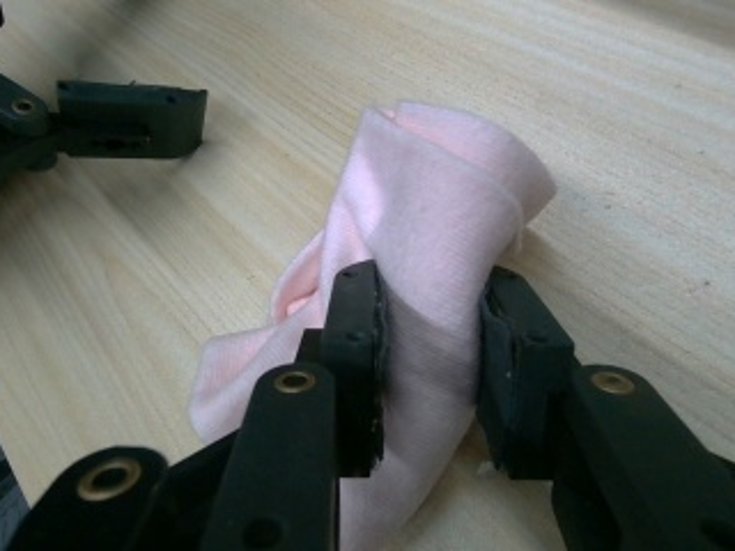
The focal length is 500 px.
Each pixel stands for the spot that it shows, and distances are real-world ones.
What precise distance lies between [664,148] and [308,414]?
10.0 centimetres

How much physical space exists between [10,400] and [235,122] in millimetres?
120

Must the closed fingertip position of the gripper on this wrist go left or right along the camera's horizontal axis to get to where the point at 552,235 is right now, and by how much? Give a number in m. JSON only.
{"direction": "right", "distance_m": 0.031}

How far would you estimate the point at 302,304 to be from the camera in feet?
0.39

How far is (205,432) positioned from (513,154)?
89 mm

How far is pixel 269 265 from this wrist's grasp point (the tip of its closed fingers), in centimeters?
5.2

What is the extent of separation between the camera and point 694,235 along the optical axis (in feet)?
0.34

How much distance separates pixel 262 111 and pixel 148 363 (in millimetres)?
86

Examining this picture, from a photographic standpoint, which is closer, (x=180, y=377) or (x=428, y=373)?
(x=428, y=373)

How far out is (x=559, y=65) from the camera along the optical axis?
0.13 m

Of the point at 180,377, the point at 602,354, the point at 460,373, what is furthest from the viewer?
the point at 180,377

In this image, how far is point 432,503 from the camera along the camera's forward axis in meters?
0.11

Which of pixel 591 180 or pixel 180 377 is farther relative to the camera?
pixel 180 377

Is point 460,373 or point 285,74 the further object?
point 285,74

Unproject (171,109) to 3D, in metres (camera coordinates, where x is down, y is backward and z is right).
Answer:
(-0.049, -0.147, -0.057)

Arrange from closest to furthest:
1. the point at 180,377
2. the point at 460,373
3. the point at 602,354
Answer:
the point at 460,373 < the point at 602,354 < the point at 180,377

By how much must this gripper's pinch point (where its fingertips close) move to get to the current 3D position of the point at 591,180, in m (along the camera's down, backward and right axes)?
(-0.029, -0.003, 0.040)

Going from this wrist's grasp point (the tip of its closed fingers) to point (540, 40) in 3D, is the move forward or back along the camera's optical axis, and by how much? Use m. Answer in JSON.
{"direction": "forward", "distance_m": 0.018}

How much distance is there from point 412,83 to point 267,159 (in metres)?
0.05

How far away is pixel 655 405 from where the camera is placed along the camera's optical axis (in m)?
0.06

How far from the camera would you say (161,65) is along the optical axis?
190 mm

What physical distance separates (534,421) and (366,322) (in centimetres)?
2.8

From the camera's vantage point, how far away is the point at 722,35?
0.11 m

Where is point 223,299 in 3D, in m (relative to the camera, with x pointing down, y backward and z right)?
(0.007, -0.147, -0.042)

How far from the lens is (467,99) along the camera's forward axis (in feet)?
0.44

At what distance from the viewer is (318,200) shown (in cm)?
14.4

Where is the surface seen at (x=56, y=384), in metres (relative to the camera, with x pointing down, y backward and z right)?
(0.035, -0.163, -0.100)
